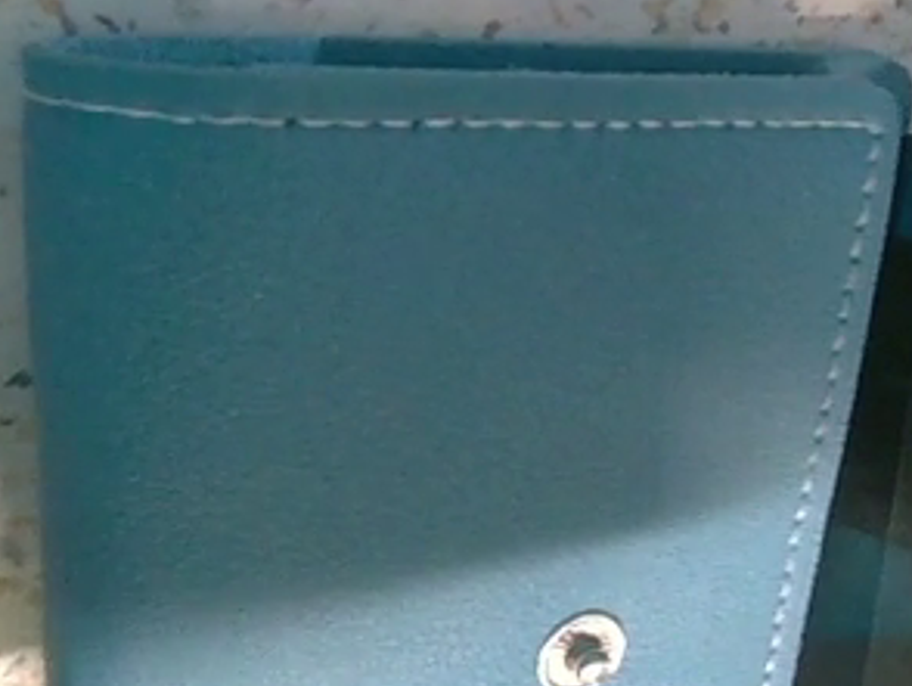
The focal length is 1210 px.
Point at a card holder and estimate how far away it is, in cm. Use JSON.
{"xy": [448, 352], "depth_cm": 9.4}
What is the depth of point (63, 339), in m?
0.087
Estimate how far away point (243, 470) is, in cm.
9.1
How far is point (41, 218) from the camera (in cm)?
8.5
